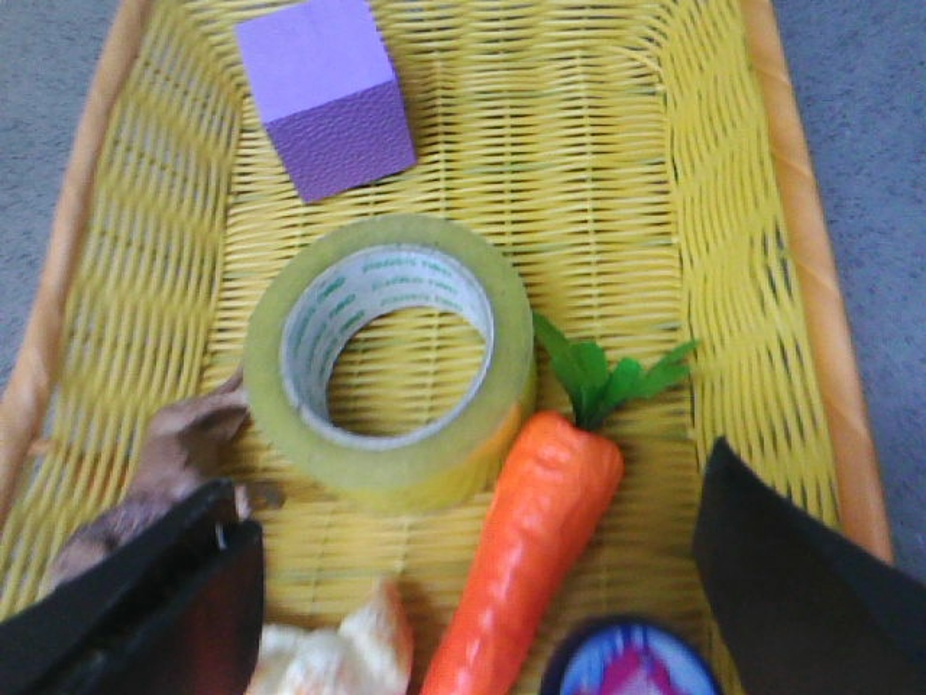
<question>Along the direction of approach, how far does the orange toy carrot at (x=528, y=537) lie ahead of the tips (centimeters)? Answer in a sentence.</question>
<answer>Looking down the gripper's axis, the fingertips are behind the orange toy carrot at (x=528, y=537) by 10.6 centimeters.</answer>
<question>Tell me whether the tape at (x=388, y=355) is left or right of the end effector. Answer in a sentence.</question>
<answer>The side of the gripper that the tape at (x=388, y=355) is on is the left.</answer>
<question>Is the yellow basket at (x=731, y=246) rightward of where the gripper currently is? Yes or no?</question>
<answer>Yes.</answer>
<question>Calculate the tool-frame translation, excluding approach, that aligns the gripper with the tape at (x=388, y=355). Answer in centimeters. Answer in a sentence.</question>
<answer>The sideways and vertical offset from the gripper's axis to the tape at (x=388, y=355) is 3.7 centimeters to the left and 5.4 centimeters down.</answer>
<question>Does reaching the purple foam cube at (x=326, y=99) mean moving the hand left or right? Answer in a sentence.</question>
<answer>To bring the tool in line with the purple foam cube at (x=326, y=99), nudge it left.</answer>
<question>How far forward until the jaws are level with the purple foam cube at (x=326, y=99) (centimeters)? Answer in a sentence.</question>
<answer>Looking down the gripper's axis, the fingertips are behind the purple foam cube at (x=326, y=99) by 21.8 centimeters.</answer>
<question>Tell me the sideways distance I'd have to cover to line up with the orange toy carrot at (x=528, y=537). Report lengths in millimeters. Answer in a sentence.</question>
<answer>The TCP must translate sideways to align with the orange toy carrot at (x=528, y=537), by 20 millimeters to the right.</answer>
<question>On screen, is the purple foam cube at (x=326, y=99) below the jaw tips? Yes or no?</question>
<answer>No.</answer>
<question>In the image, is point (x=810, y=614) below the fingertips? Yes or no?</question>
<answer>Yes.</answer>
